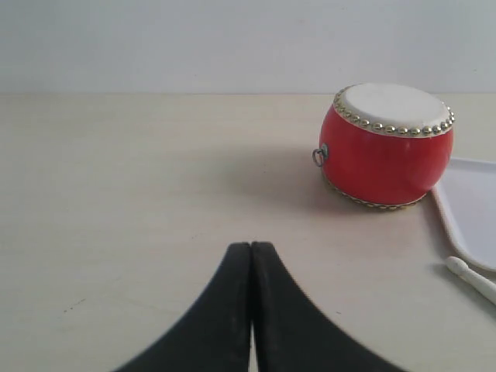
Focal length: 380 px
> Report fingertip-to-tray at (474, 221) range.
The gap is 14.9 inches.
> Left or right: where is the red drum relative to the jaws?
Right, I think.
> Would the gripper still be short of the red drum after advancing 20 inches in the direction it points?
no
